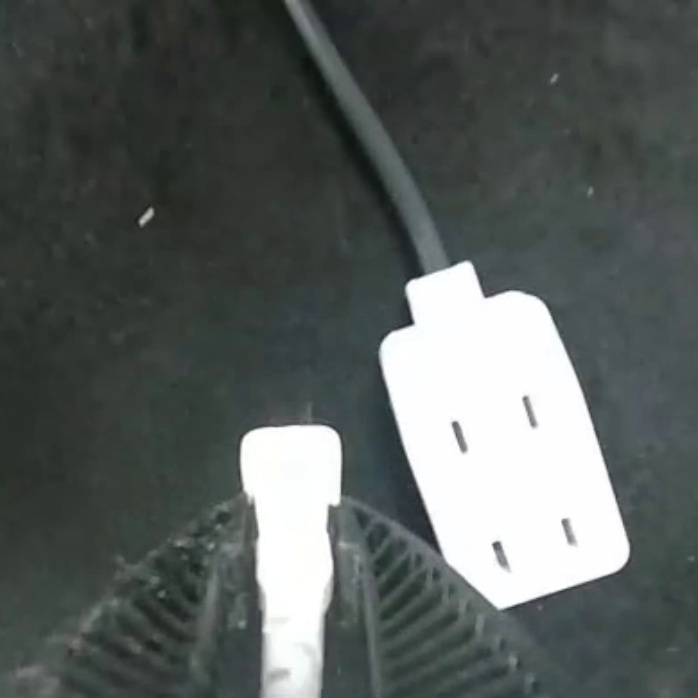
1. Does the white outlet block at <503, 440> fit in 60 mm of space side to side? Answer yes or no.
Yes
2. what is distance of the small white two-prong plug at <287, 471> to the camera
128 mm
